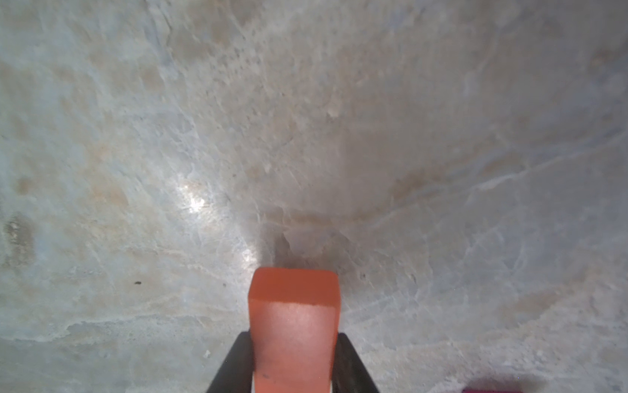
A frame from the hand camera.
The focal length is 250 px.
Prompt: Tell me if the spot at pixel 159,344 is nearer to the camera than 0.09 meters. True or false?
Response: false

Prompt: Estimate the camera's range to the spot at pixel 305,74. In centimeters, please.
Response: 7.8 centimeters or so.

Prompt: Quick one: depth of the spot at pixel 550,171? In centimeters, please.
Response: I'd say 9.1 centimeters.

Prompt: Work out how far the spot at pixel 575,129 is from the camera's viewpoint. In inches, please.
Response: 3.4 inches, roughly.

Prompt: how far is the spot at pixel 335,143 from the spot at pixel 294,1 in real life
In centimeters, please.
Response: It's about 4.0 centimeters.

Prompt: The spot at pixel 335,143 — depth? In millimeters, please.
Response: Its depth is about 86 millimeters.

